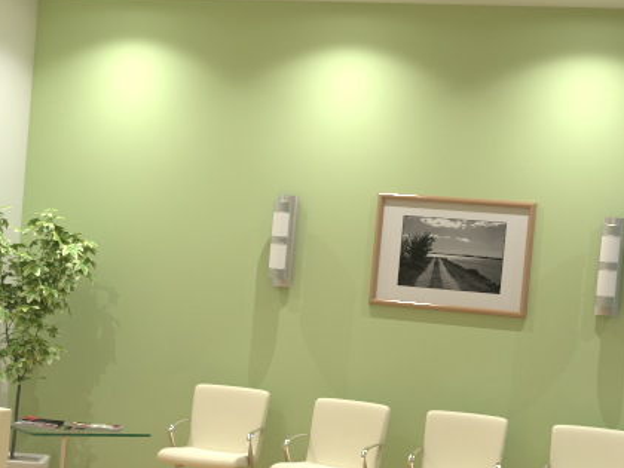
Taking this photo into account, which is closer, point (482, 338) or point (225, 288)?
point (482, 338)

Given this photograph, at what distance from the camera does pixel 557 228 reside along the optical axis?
25.8 feet

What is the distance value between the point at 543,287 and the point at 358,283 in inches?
45.9

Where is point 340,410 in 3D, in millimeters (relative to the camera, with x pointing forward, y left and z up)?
(8027, -177, -1083)

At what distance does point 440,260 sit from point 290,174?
3.72ft

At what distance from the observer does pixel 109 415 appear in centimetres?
879

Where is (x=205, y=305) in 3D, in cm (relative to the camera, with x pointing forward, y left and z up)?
(861, 69, -47)

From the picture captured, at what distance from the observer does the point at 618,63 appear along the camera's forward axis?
7816mm

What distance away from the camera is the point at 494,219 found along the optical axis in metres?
8.00

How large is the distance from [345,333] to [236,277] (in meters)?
0.82

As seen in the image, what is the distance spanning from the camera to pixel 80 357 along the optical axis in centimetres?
889

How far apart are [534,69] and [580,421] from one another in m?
2.13

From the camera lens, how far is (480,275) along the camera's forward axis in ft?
26.2

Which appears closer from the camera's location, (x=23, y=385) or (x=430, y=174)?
(x=430, y=174)

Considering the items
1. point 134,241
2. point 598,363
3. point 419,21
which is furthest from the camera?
point 134,241

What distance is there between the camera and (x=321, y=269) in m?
8.36

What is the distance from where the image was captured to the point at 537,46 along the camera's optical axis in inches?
315

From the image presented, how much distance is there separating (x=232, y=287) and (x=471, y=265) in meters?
1.59

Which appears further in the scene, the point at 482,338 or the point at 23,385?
the point at 23,385

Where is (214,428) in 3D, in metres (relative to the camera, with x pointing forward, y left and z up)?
(8.29, 0.61, -1.23)

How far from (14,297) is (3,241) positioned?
14.1 inches

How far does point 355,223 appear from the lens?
830 centimetres

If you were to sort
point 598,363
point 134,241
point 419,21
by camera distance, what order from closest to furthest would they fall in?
point 598,363 < point 419,21 < point 134,241
